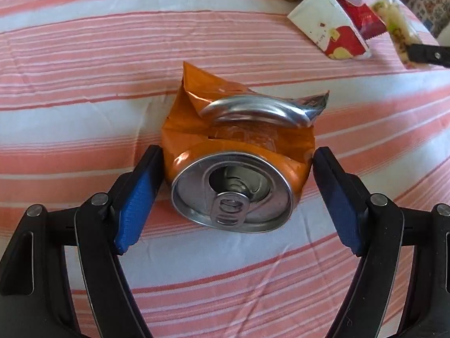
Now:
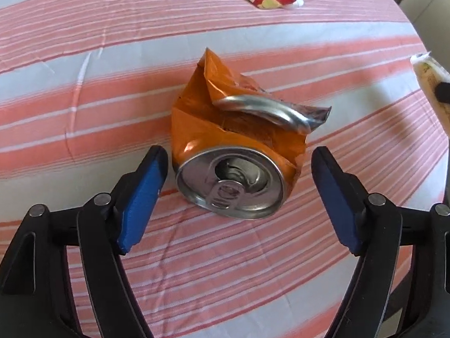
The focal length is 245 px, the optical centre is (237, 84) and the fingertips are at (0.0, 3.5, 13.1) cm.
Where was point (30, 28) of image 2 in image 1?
[74, 56]
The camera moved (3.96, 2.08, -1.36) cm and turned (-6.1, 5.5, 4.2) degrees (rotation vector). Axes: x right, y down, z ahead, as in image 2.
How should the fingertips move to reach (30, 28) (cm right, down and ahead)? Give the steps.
In image 1: (74, 56)
Lens distortion: too large to triangulate
Depth by eye: about 14.4 cm
Right of the camera: about -17.1 cm
Down from the camera: about -4.6 cm
Offset = (right, down, depth) - fingertips = (-17.1, -4.6, 14.4) - (0.0, 3.5, 13.1) = (-17.1, -8.1, 1.3) cm
Would closing now pinch that exact spot? no
